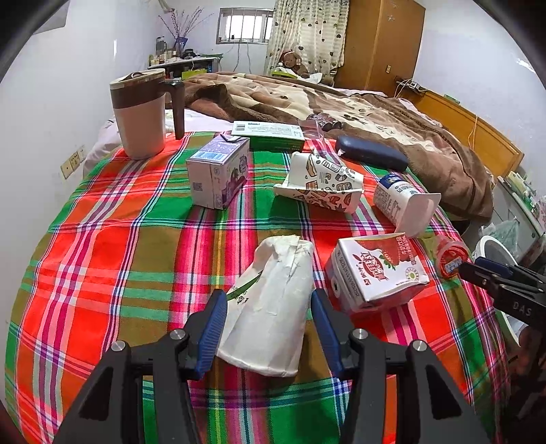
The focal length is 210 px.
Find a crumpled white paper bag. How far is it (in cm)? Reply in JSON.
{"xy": [270, 307], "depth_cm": 10.1}
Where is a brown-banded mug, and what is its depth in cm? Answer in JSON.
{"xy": [140, 113], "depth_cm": 20.6}
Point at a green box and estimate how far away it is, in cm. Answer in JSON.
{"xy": [270, 134], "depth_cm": 28.2}
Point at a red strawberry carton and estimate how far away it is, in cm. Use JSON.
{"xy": [375, 269], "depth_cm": 12.9}
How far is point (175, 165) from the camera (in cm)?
24.8
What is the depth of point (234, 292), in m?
0.124
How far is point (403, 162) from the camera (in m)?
0.310
